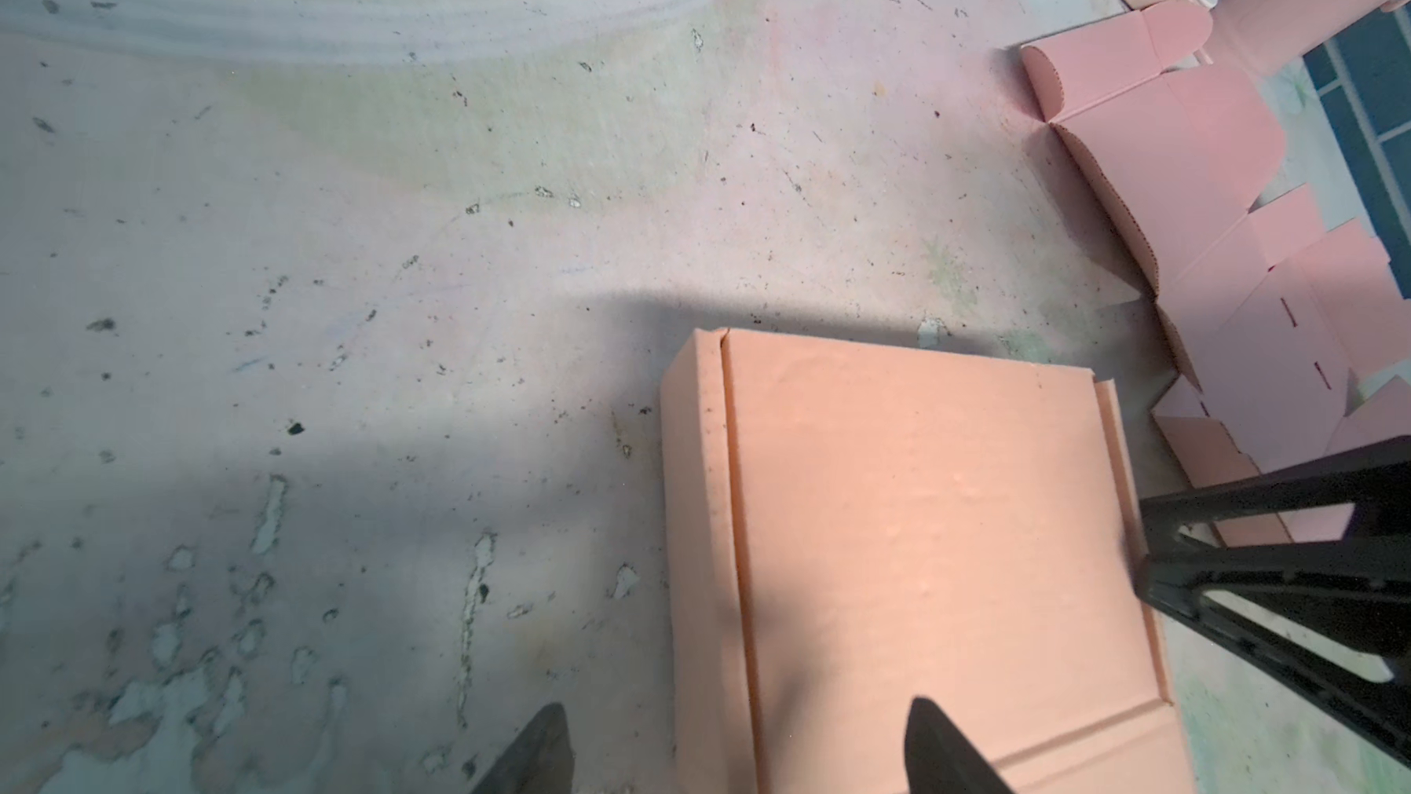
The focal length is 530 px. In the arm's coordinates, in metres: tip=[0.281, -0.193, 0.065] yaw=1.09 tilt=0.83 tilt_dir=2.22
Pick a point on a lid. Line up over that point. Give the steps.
Lid: at (939, 526)
Going straight down, the gripper lands at: (640, 674)
Offset right in the picture ≈ 0.067 m
Offset up in the picture ≈ 0.035 m
Picture right, in the arm's axes = (cos(yaw), sin(yaw)) = (cos(1.09), sin(1.09)) = (0.462, 0.887)
Picture up, in the arm's axes = (-sin(yaw), cos(yaw)) = (-0.887, 0.462)
Move = offset right × picture right + offset up × picture up = 0.067 × (0.462, 0.887) + 0.035 × (-0.887, 0.462) = (0.000, 0.076) m
Goal = tip + move = (0.281, -0.193) + (0.000, 0.076) = (0.281, -0.117) m
Distance to move = √(0.000² + 0.076²) = 0.076 m
Lined up already (within 0.02 m)? 0.076 ≥ 0.02, so no
